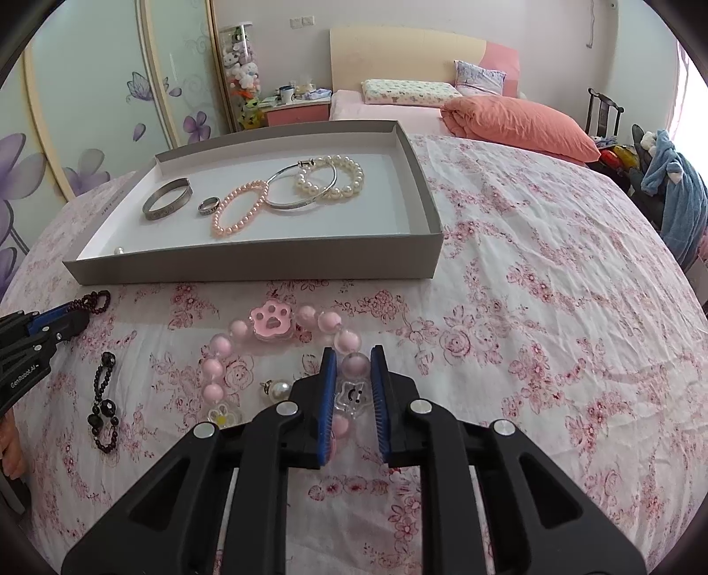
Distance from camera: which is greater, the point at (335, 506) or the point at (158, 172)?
The point at (158, 172).

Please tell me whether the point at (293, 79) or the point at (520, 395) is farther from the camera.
The point at (293, 79).

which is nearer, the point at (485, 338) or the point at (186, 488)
The point at (186, 488).

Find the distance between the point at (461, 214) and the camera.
Approx. 20.0 centimetres.

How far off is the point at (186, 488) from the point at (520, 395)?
Approx. 14.1 centimetres.

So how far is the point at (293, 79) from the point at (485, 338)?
Approx. 224.5 centimetres.

